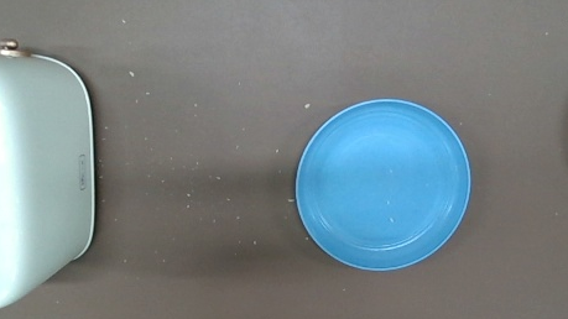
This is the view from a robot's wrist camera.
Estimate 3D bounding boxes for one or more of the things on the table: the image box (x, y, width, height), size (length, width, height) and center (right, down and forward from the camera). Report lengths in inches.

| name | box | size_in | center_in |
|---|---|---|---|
| blue plate | [296, 99, 174, 172] | [7.7, 7.7, 0.7] | [4.5, 1.3, 21.8] |

